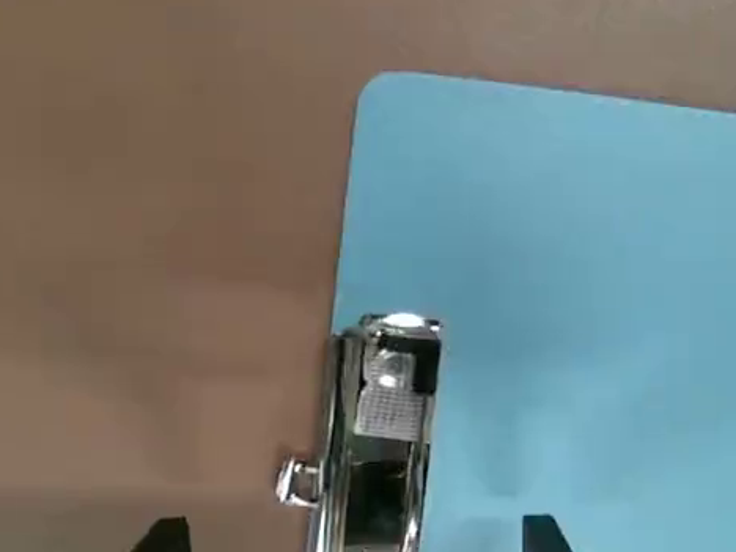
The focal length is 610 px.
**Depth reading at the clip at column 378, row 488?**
152 millimeters

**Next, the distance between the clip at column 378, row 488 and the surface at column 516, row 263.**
67 millimeters

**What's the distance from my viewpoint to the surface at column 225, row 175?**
157 millimeters

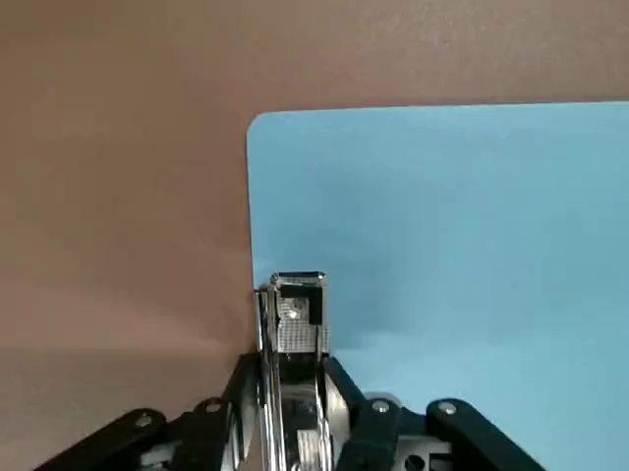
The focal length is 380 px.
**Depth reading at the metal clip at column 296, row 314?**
147 millimeters

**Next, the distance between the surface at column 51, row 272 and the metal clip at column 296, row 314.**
98 millimeters

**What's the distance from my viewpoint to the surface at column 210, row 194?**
147 millimeters

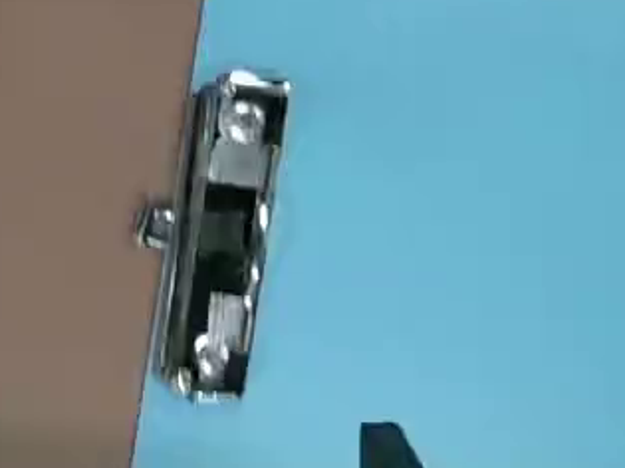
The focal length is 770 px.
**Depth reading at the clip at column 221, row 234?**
222 millimeters

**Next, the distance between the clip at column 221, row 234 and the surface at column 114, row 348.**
49 millimeters

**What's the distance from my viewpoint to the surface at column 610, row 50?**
232 millimeters

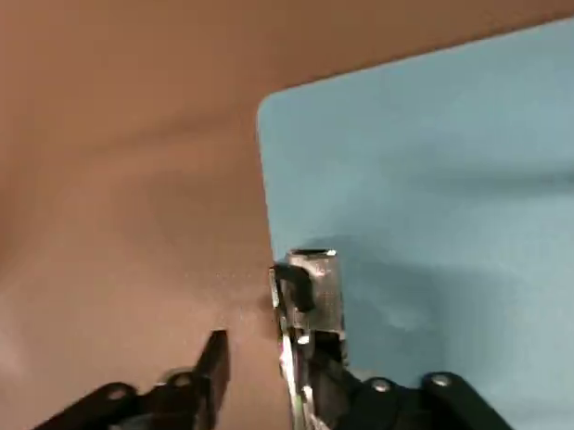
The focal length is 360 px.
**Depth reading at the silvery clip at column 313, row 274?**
140 millimeters

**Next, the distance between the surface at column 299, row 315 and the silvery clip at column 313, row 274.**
17 millimeters

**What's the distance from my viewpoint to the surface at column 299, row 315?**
142 millimeters

